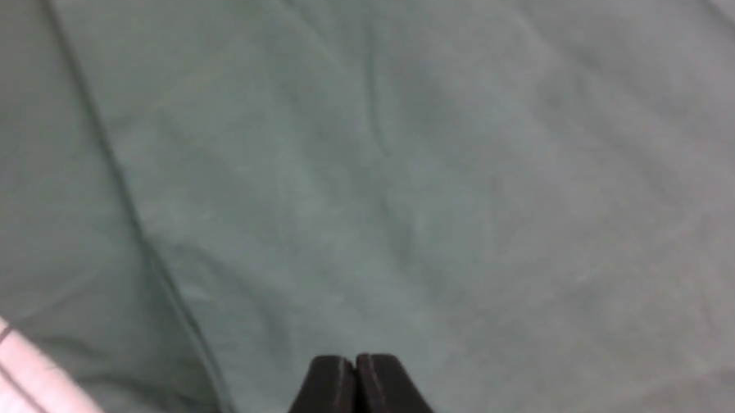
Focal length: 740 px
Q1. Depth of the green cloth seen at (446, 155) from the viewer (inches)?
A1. 9.6 in

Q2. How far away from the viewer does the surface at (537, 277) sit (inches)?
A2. 9.2 in

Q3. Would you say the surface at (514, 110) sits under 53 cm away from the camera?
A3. Yes

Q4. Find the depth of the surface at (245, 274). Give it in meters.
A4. 0.239 m

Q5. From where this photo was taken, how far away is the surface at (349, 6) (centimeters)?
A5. 25.6 cm

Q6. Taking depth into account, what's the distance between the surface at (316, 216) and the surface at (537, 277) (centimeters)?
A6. 7.2 cm

